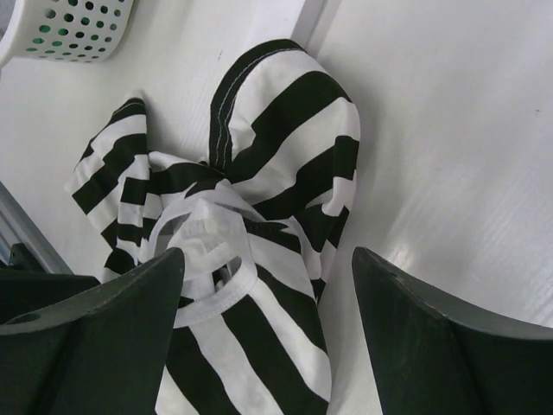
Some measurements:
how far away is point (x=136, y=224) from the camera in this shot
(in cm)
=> 25.4cm
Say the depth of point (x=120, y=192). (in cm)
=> 27.9cm
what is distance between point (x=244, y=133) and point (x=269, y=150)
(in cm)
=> 1.8cm
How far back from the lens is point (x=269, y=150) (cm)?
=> 18.2cm
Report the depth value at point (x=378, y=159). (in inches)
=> 7.2in
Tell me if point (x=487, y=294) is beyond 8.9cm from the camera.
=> yes
